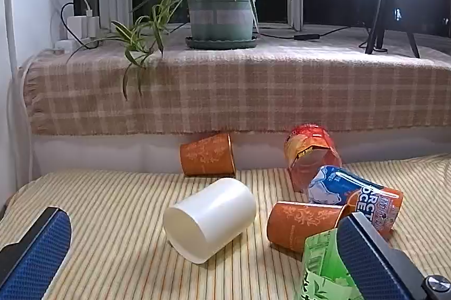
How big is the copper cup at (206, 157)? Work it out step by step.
True size ≈ 8.3 cm
Edges: (181, 161), (232, 153)
Apparent size = √((232 - 181)² + (161 - 153)²) = 52 px
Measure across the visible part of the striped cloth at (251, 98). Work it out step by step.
True size ≈ 13.6 cm
Edges: (250, 49), (252, 130)
Apparent size = √((252 - 250)² + (130 - 49)²) = 81 px
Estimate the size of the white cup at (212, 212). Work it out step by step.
True size ≈ 11.0 cm
Edges: (173, 245), (246, 186)
Apparent size = √((246 - 173)² + (245 - 186)²) = 94 px
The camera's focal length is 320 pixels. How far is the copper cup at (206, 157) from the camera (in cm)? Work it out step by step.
Distance = focal length · true size / apparent size = 320 · 8.3 / 52 = 51.1 cm
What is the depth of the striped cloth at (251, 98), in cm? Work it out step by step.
Distance = focal length · true size / apparent size = 320 · 13.6 / 81 = 53.7 cm
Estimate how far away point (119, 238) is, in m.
0.38
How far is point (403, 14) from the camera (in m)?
0.55
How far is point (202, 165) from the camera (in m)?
0.51
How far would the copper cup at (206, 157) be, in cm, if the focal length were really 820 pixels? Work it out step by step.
Distance = focal length · true size / apparent size = 820 · 8.3 / 52 = 130.9 cm
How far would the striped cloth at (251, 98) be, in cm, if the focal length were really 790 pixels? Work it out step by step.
Distance = focal length · true size / apparent size = 790 · 13.6 / 81 = 132.6 cm
